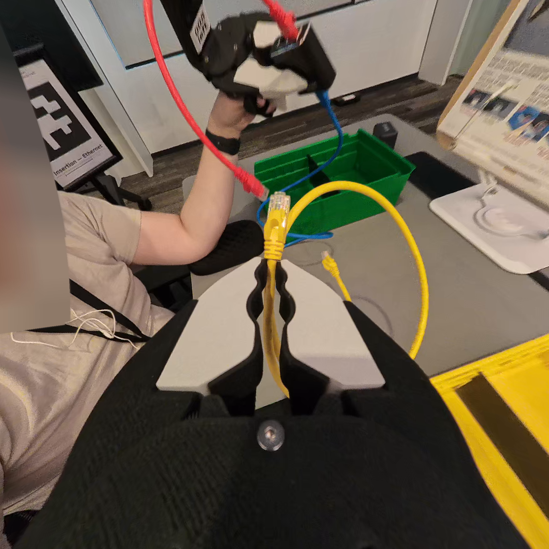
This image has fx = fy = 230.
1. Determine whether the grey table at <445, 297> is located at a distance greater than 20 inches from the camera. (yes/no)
No
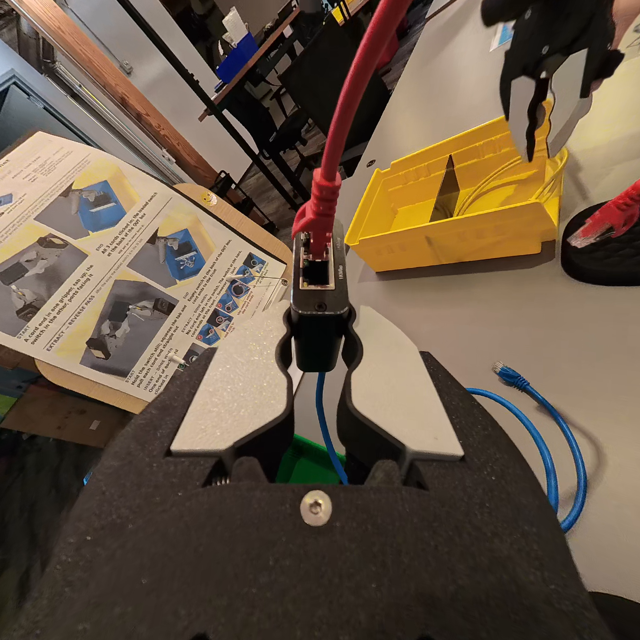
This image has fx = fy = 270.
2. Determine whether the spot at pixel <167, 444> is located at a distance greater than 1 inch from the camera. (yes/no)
Yes
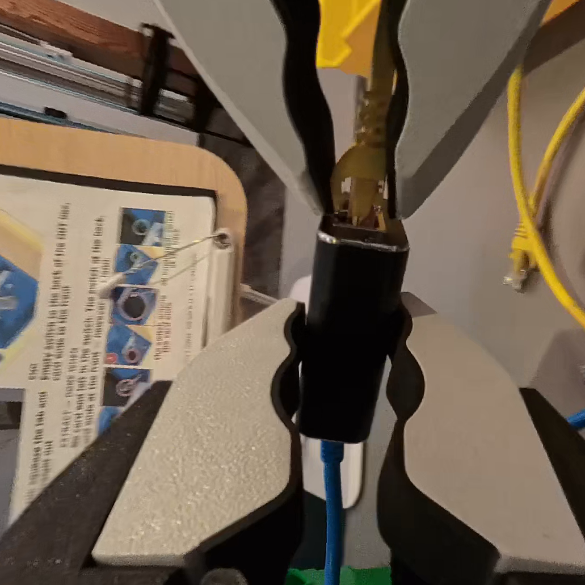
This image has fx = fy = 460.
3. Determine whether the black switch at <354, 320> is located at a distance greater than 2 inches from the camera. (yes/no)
Yes
